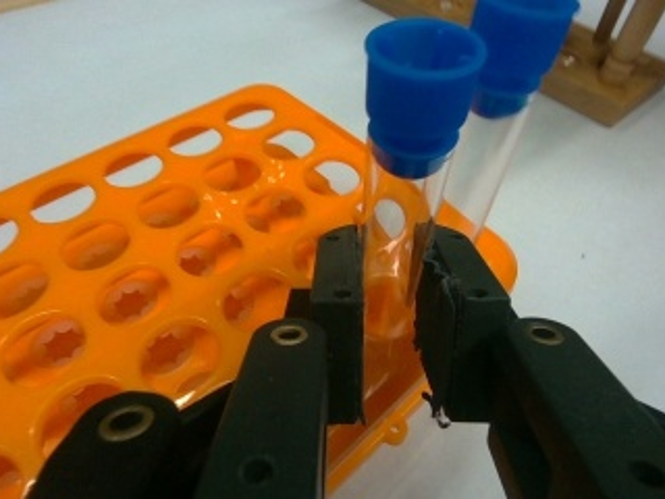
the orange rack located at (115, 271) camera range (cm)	12.0
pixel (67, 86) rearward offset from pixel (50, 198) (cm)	11.8
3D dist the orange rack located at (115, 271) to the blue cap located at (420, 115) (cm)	9.8
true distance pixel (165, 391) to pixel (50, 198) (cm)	8.8
